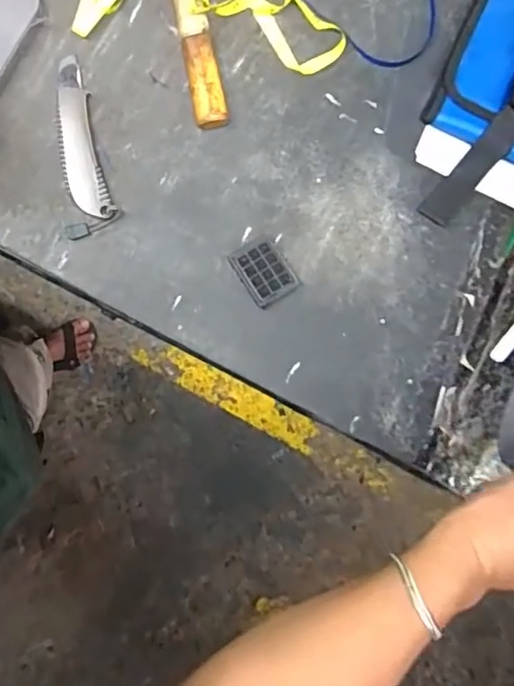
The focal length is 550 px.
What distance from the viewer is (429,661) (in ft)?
5.35

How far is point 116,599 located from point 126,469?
0.32 meters

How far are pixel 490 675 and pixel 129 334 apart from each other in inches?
46.46

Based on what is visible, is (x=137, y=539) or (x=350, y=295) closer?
(x=350, y=295)

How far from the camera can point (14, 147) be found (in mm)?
457

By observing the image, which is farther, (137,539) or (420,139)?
(137,539)

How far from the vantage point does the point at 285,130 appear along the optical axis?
510mm

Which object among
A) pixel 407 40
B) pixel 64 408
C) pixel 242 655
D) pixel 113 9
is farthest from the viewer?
pixel 64 408

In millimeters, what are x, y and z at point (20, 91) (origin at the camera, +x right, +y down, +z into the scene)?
(-222, -237, 458)

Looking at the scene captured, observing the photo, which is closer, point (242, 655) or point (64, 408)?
point (242, 655)

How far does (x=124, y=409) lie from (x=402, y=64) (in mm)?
1048

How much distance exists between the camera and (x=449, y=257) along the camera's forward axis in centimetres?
54.8

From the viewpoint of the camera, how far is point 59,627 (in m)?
1.42

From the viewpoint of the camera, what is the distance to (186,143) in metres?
0.49

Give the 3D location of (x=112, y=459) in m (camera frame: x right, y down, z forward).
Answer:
(-0.356, 0.265, 1.366)

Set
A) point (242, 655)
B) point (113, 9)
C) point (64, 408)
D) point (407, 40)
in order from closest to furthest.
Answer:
1. point (242, 655)
2. point (113, 9)
3. point (407, 40)
4. point (64, 408)

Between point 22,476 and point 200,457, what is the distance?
0.91 m

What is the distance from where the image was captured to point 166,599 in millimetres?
1439

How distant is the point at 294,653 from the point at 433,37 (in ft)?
1.71

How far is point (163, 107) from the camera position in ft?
1.59

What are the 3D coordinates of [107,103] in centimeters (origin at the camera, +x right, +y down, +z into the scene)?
(-13.9, -22.4, 47.0)

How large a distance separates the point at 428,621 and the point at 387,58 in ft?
1.50

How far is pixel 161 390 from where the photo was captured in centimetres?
136.8
